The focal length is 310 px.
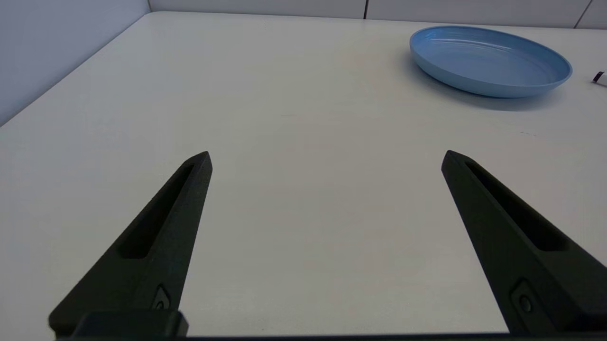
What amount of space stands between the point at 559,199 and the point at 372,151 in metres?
0.154

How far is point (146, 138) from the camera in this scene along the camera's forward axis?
285mm

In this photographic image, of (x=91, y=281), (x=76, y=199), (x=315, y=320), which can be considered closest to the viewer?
(x=91, y=281)

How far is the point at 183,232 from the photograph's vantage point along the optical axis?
0.290ft

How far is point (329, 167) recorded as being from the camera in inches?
10.39

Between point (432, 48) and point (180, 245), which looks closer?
point (180, 245)

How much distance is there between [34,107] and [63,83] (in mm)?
55

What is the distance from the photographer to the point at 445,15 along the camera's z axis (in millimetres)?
570

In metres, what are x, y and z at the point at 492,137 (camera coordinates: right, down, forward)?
(0.185, -0.037, 0.305)

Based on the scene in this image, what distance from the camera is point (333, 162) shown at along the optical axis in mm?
268

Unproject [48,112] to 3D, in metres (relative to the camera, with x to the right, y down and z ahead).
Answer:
(-0.268, -0.065, 0.312)

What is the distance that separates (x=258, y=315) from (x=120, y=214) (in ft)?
0.421

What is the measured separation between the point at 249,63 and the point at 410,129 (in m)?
0.235

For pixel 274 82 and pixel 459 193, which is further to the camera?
pixel 274 82

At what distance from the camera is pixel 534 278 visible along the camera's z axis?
7.1 cm

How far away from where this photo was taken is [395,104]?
0.346m

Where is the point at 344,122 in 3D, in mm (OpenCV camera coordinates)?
(37, -53, 315)

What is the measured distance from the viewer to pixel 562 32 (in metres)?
0.561

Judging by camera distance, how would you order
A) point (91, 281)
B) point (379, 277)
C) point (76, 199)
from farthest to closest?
1. point (76, 199)
2. point (379, 277)
3. point (91, 281)

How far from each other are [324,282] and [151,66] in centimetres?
36.9

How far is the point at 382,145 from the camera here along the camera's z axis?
0.950 ft

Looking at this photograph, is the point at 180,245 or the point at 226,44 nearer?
the point at 180,245

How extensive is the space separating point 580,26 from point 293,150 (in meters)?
0.662
